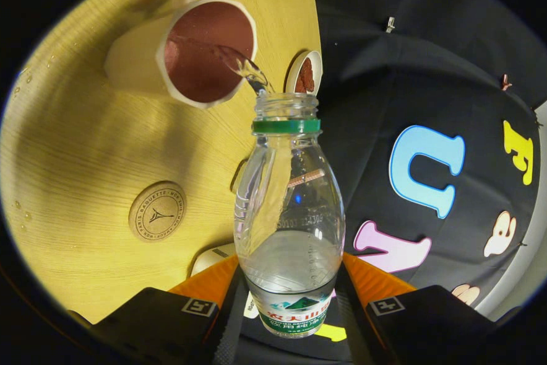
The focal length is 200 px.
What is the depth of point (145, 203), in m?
0.182
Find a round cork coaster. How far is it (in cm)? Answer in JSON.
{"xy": [157, 210], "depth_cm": 20.2}
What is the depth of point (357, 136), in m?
0.656
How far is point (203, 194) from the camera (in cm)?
28.5
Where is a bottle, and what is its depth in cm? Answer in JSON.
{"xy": [289, 222], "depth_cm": 9.1}
